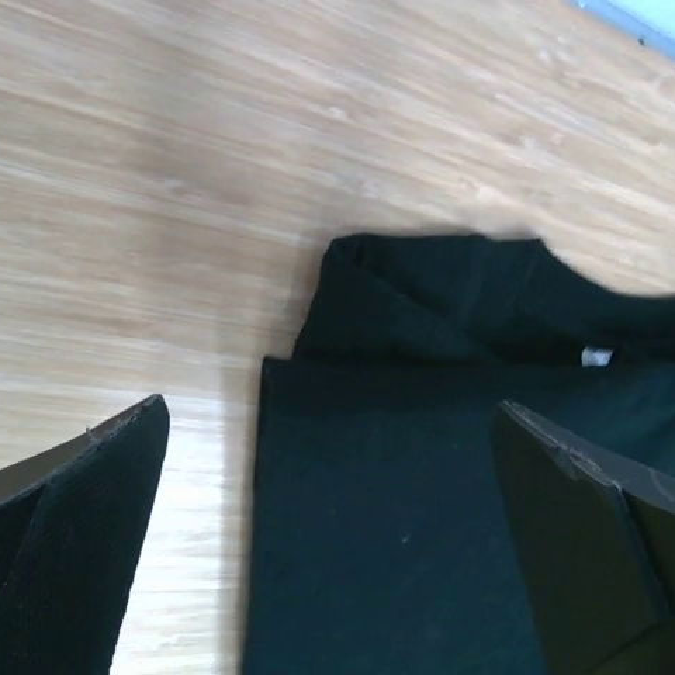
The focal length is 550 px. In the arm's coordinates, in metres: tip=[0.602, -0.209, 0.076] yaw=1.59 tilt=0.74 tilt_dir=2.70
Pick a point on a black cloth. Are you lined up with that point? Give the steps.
Black cloth: pixel (387, 573)
Going straight down, the gripper lands at: (286, 367)
Gap right in the image ≈ 0.040 m
Gap up in the image ≈ -0.091 m
Image right, in the arm's axes = (cos(yaw), sin(yaw)) = (cos(1.59), sin(1.59)) = (-0.019, 1.000)
Image up, in the arm's axes = (-sin(yaw), cos(yaw)) = (-1.000, -0.019)
Move = gap right · image right + gap up · image up = 0.040 · (-0.019, 1.000) + (-0.091) · (-1.000, -0.019) = (0.090, 0.042) m
New position = tip + move = (0.602, -0.209) + (0.090, 0.042) = (0.692, -0.167) m
Length of the move = √(0.090² + 0.042²) = 0.099 m
Lined up (within 0.02 m)? 0.099 ≥ 0.02, so no
